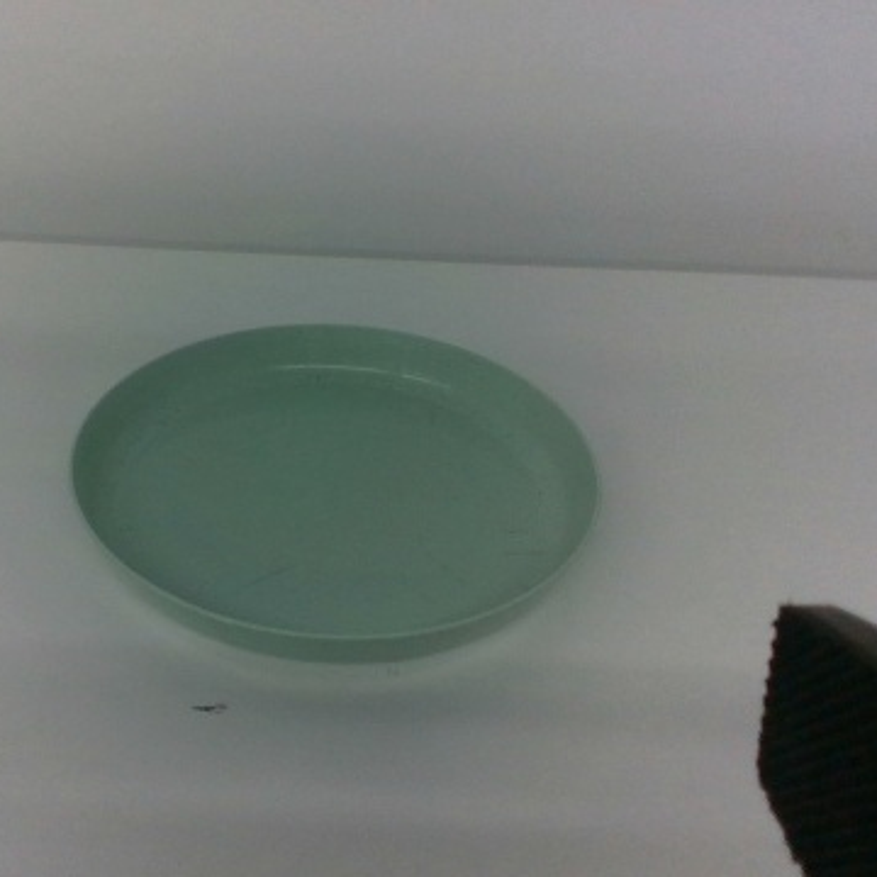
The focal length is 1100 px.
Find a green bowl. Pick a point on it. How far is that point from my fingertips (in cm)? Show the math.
Where the fingertips would meet: at (346, 741), depth ≈ 11.9 cm
Green bowl: at (334, 483), depth ≈ 41.7 cm
Ahead = object depth − fingertip depth = 41.7 − 11.9 = 29.8 cm
Right of the fingertips ≈ 1.4 cm
Down from the fingertips ≈ -1.7 cm
Distance = √(ahead² + right² + down²) = √(29.8² + 1.4² + (-1.7)²) = 29.9 cm
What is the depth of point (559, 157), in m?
0.595
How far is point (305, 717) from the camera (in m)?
0.325
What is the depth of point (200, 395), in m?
0.459
